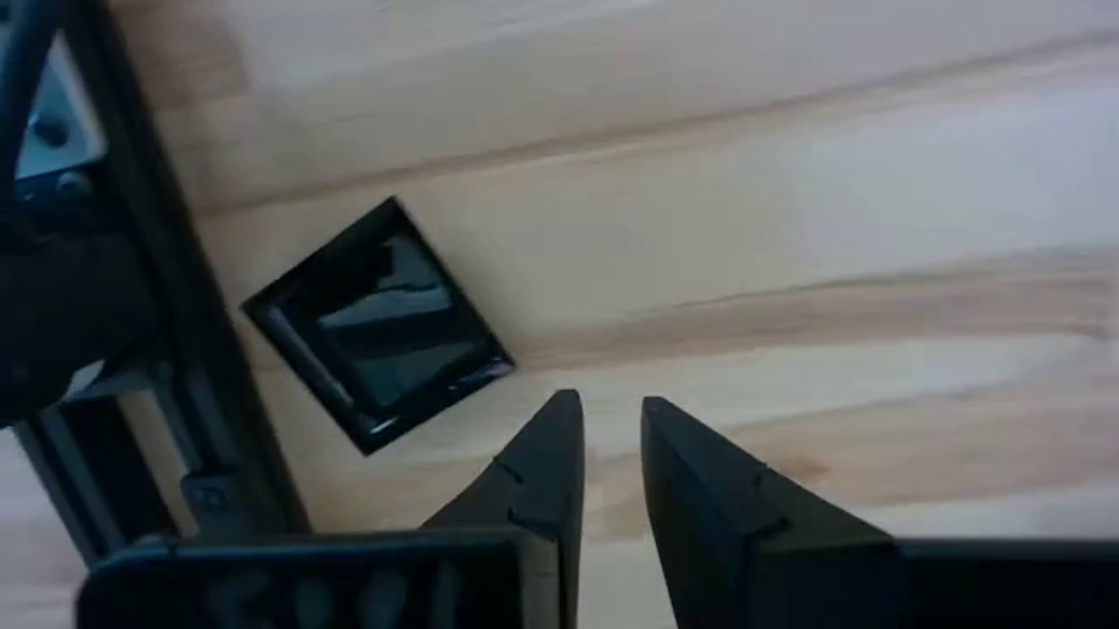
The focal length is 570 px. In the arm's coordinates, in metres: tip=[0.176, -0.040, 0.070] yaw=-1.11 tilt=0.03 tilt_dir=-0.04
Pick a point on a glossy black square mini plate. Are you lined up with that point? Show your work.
Glossy black square mini plate: pixel (368, 317)
Spot straight below the gripper: (593, 301)
Error right in the image ≈ -0.074 m
Error up in the image ≈ -0.006 m
Image right, in the arm's axes = (cos(yaw), sin(yaw)) = (cos(-1.11), sin(-1.11)) = (0.445, -0.896)
Image up, in the arm's axes = (-sin(yaw), cos(yaw)) = (0.896, 0.445)
Move = error right · image right + error up · image up = -0.074 · (0.445, -0.896) + (-0.006) · (0.896, 0.445) = (-0.038, 0.064) m
Target = tip + move = (0.176, -0.040) + (-0.038, 0.064) = (0.138, 0.024) m
Length of the move = √((-0.038)² + 0.064²) = 0.074 m
Lined up (within 0.02 m)? 0.074 ≥ 0.02, so no
